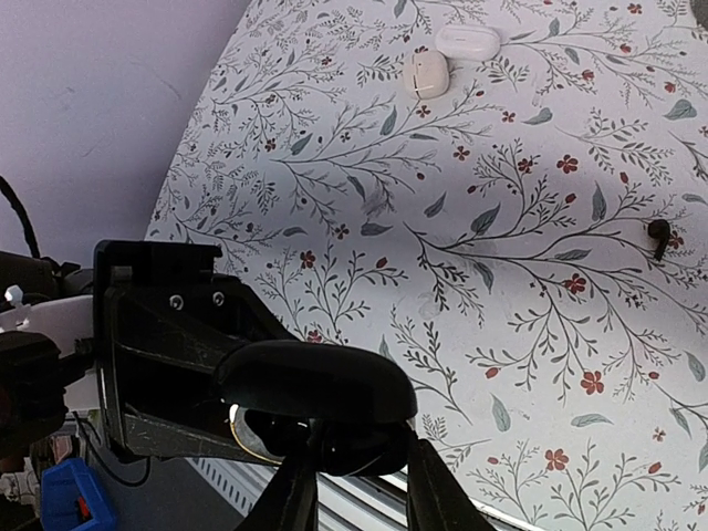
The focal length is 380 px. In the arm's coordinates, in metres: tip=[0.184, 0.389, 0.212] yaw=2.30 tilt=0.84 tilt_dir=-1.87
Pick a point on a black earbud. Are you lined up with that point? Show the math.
Black earbud: pixel (659, 229)
Where the gripper would land if lowered vertically: (360, 456)
Offset right in the picture ≈ 0.143 m
Offset up in the picture ≈ 0.098 m
Picture right, in the arm's axes = (cos(yaw), sin(yaw)) = (cos(2.30), sin(2.30)) = (-0.666, 0.746)
Picture up, in the arm's axes = (-sin(yaw), cos(yaw)) = (-0.746, -0.666)
Move = offset right × picture right + offset up × picture up = 0.143 × (-0.666, 0.746) + 0.098 × (-0.746, -0.666) = (-0.168, 0.041) m
Goal = tip + move = (0.184, 0.389) + (-0.168, 0.041) = (0.016, 0.430) m
Distance to move = √((-0.168)² + 0.041²) = 0.173 m
Lined up (within 0.02 m)? 0.173 ≥ 0.02, so no
